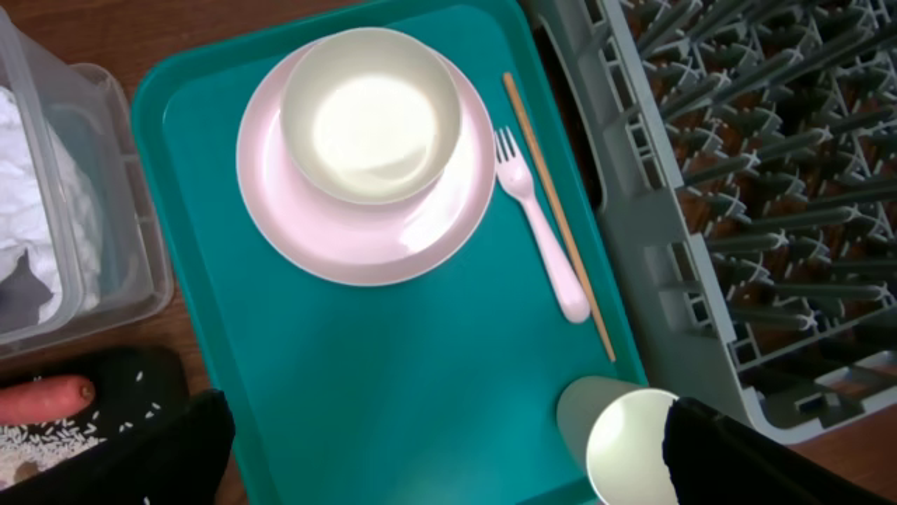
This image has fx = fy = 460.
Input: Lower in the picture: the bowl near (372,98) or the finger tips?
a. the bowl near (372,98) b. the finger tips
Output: b
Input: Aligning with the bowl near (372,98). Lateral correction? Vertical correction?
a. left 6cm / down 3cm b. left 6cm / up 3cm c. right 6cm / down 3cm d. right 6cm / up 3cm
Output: b
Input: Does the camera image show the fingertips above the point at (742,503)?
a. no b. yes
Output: b
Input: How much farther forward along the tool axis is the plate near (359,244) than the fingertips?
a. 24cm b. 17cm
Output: a
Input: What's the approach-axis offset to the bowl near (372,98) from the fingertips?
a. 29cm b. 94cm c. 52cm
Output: a
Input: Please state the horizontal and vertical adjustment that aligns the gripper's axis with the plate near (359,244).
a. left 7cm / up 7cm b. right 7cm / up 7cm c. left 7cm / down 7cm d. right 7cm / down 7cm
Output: c
